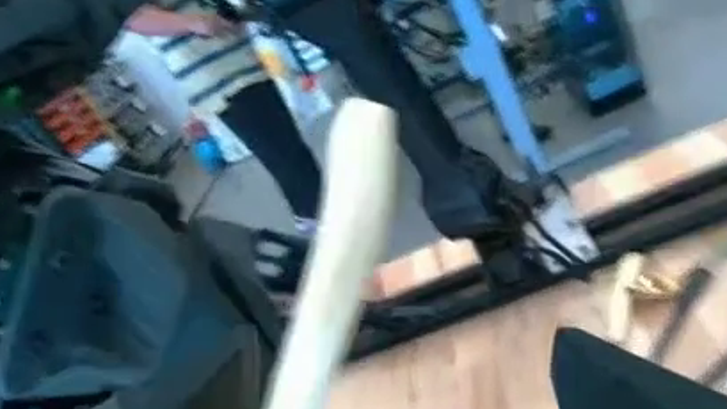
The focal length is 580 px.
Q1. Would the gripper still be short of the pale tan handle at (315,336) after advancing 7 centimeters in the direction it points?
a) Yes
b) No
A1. b

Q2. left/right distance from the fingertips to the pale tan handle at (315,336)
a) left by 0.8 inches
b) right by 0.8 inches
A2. a

